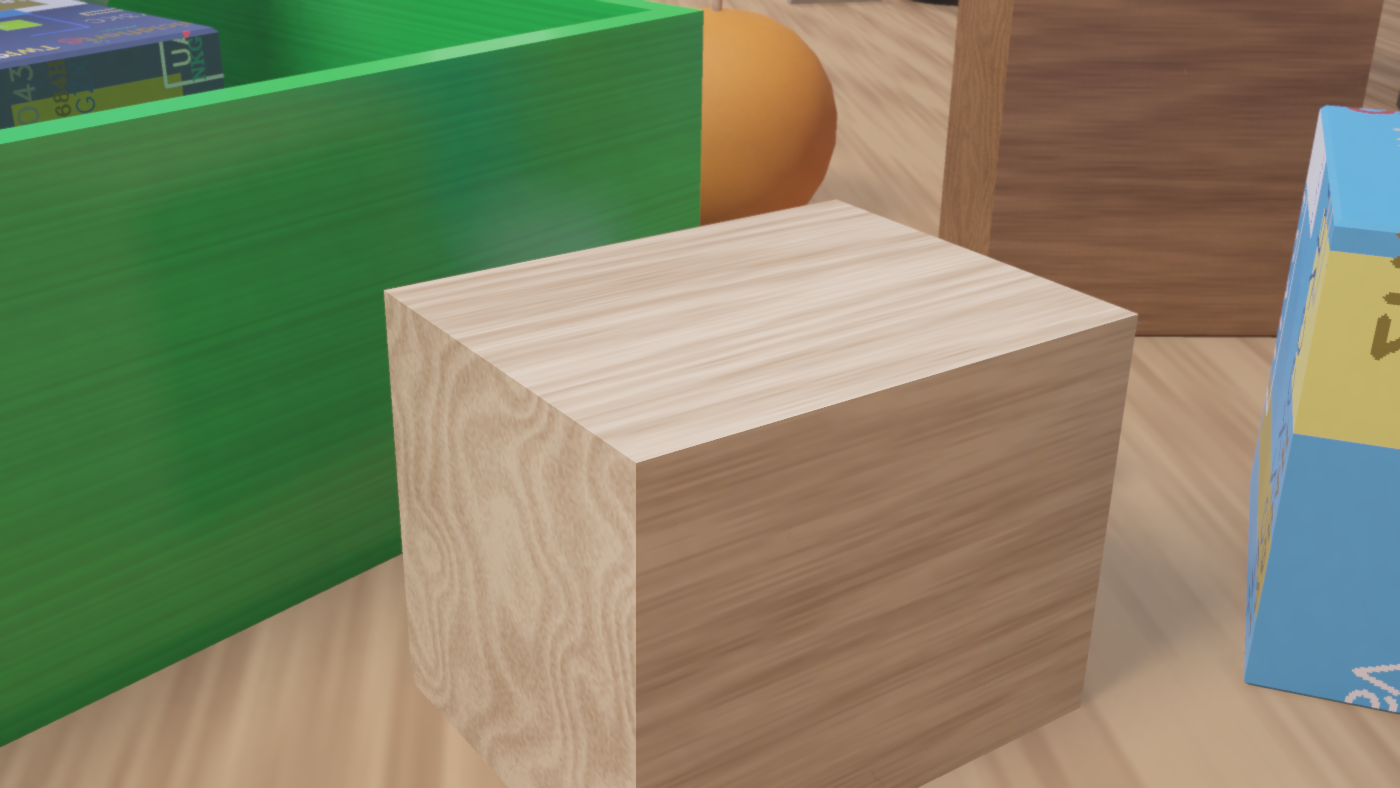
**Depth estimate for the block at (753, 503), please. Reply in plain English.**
Relative to the camera, the block at (753, 503) sits at a depth of 15.1 centimeters.

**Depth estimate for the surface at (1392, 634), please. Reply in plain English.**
Relative to the camera, the surface at (1392, 634) sits at a depth of 19.6 centimeters.

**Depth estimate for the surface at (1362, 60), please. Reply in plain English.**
Relative to the camera, the surface at (1362, 60) sits at a depth of 30.0 centimeters.

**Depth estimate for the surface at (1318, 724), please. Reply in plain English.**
Relative to the camera, the surface at (1318, 724) sits at a depth of 19.9 centimeters.

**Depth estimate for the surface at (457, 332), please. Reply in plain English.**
Relative to the camera, the surface at (457, 332) sits at a depth of 16.9 centimeters.

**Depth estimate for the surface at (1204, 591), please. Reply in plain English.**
Relative to the camera, the surface at (1204, 591) sits at a depth of 22.9 centimeters.

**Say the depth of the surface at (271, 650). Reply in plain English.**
Seen from the camera, the surface at (271, 650) lies at a depth of 21.0 centimeters.

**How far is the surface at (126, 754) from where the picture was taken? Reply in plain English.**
The surface at (126, 754) has a depth from the camera of 18.8 centimeters.

